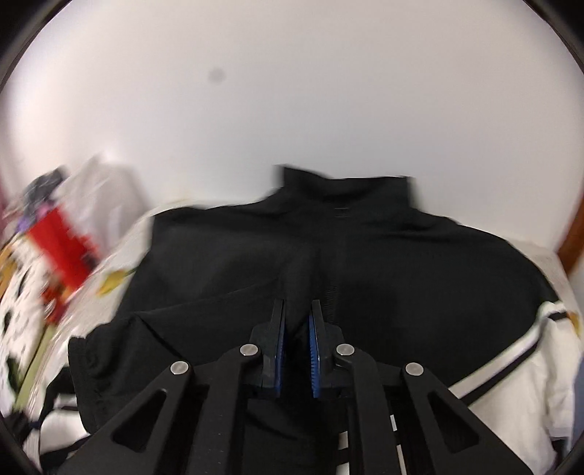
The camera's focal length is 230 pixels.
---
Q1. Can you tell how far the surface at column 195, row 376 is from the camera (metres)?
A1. I'd estimate 0.065 m.

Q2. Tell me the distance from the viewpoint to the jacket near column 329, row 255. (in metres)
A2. The jacket near column 329, row 255 sits about 0.274 m away.

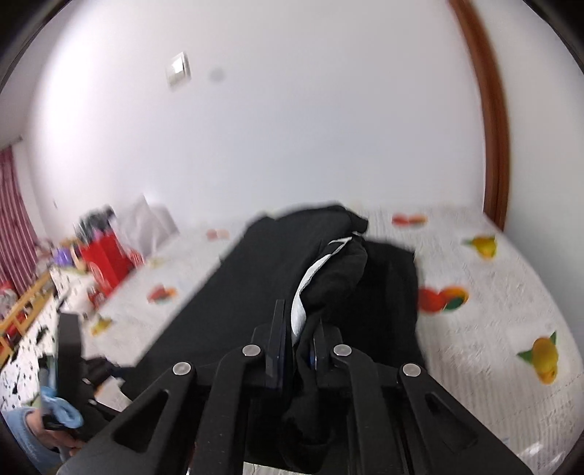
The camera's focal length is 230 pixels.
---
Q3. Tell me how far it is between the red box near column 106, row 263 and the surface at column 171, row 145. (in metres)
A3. About 0.536 m, straight-line.

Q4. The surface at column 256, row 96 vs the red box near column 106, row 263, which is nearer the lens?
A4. The surface at column 256, row 96, it seems.

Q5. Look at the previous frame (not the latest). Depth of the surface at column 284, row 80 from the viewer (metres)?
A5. Looks like 0.248 m.

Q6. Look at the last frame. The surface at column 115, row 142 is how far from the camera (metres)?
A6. I'd estimate 0.637 m.

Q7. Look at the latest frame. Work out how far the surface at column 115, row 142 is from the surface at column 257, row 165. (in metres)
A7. I get 0.687 m.

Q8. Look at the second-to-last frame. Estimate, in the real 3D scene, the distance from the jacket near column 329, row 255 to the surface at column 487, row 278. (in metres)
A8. My estimate is 0.217 m.

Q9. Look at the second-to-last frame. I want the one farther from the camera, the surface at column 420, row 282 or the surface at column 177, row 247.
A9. The more distant is the surface at column 177, row 247.

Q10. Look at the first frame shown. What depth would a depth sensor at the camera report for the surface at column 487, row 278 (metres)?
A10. Roughly 0.217 m from the viewpoint.

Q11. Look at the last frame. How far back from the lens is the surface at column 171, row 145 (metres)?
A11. I'd estimate 0.593 m.

